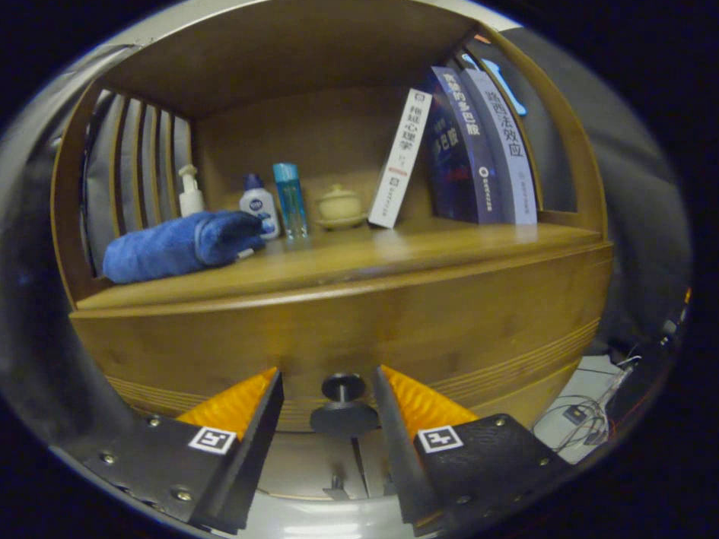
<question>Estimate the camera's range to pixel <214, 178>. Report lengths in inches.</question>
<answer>Approximately 16.7 inches</answer>
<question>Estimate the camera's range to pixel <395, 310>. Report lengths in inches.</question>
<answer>Approximately 5.4 inches</answer>
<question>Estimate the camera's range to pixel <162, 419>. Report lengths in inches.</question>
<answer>Approximately 2.1 inches</answer>
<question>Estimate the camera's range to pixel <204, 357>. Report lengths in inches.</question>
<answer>Approximately 5.3 inches</answer>
